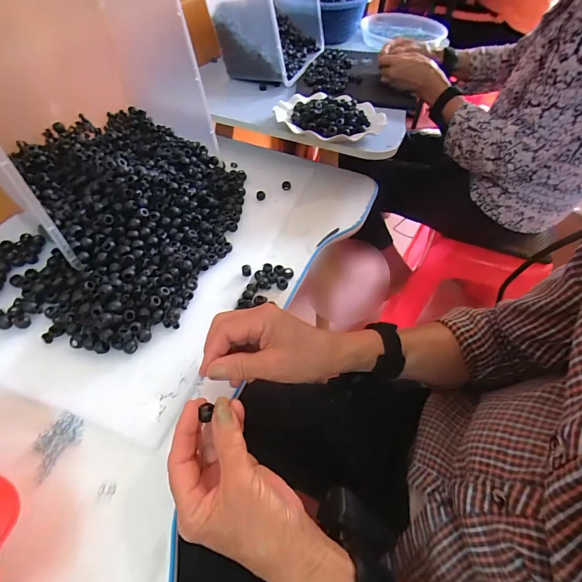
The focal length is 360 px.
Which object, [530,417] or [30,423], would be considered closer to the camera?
[530,417]

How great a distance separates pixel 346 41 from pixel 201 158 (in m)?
0.63

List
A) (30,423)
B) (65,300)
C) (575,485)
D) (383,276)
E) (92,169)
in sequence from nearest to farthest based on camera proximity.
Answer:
(575,485) → (30,423) → (65,300) → (92,169) → (383,276)

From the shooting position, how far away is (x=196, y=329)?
415 mm

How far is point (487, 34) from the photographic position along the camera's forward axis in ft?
5.29

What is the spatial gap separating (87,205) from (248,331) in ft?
0.99

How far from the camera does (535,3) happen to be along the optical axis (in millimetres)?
1479

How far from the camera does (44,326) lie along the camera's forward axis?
1.303 feet

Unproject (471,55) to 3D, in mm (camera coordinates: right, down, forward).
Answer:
(400, -522, 789)

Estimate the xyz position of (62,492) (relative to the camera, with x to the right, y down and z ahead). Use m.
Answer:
(-0.197, 0.174, 0.308)

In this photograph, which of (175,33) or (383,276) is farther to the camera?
(383,276)

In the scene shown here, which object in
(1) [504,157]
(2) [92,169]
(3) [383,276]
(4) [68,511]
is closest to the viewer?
(4) [68,511]

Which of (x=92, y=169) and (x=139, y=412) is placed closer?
(x=139, y=412)

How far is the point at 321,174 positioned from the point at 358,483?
50.4 centimetres

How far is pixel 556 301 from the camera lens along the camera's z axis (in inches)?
11.71

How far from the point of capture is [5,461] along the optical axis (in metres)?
0.32

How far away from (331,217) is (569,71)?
1.334 feet

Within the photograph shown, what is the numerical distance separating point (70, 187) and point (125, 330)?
0.811 feet

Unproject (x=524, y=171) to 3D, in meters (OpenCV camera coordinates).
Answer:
(0.408, -0.209, 0.624)

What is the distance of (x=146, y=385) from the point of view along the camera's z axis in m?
0.37

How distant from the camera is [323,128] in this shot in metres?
0.56

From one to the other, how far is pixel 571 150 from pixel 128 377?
76.2 centimetres

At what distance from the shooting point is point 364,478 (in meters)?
0.43
